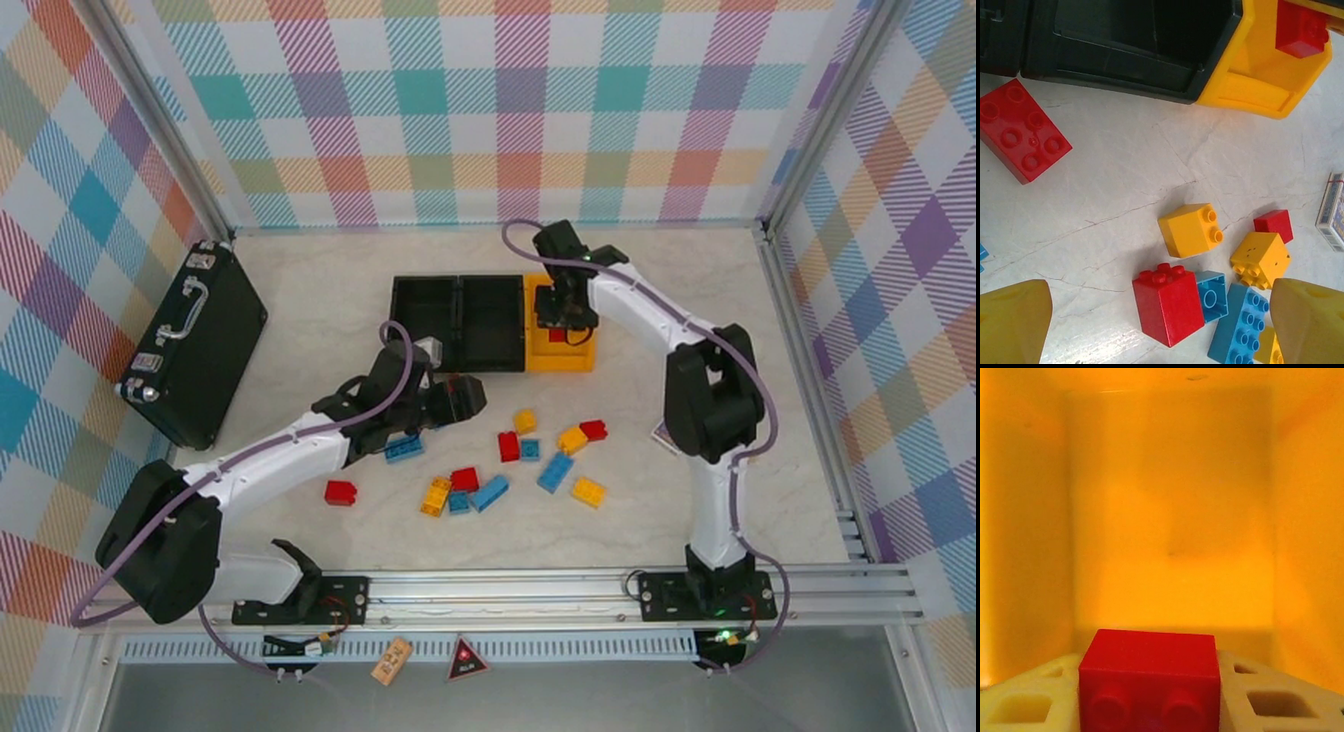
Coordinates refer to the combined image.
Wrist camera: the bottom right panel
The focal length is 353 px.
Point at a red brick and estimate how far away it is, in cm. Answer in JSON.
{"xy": [1147, 661], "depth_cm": 7.3}
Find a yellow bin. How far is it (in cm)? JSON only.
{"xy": [1003, 505], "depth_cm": 10.9}
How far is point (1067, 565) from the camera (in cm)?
16.5
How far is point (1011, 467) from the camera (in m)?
0.11
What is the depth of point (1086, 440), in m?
0.17
